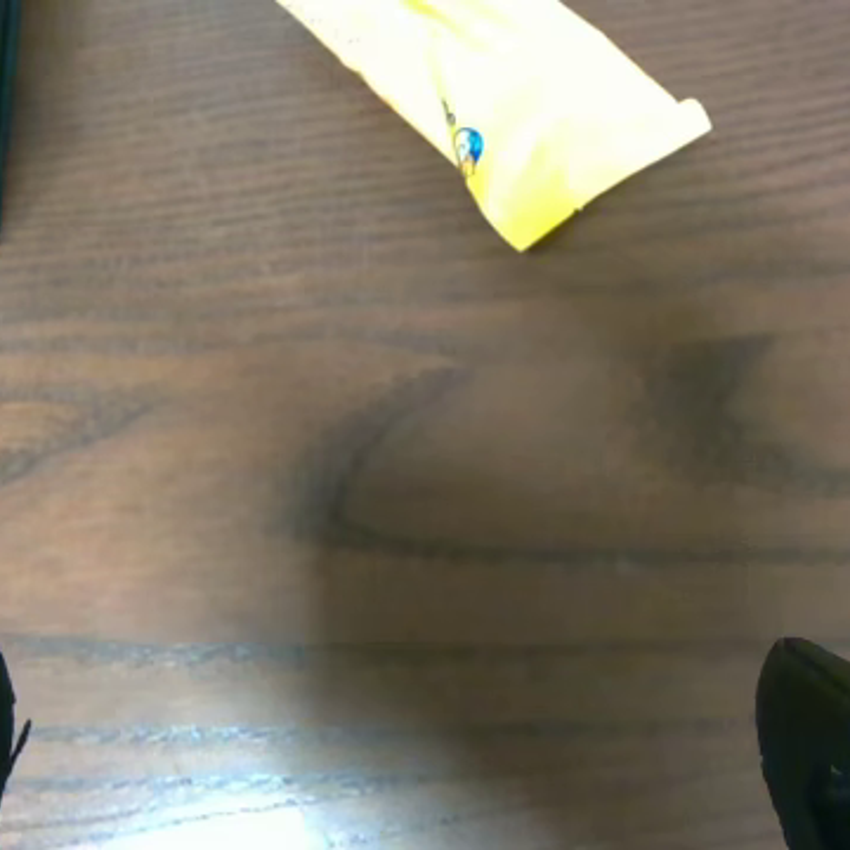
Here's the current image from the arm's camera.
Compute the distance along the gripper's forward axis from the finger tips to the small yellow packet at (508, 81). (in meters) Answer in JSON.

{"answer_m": 0.135}

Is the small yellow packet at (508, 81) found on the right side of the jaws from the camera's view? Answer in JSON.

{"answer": true}

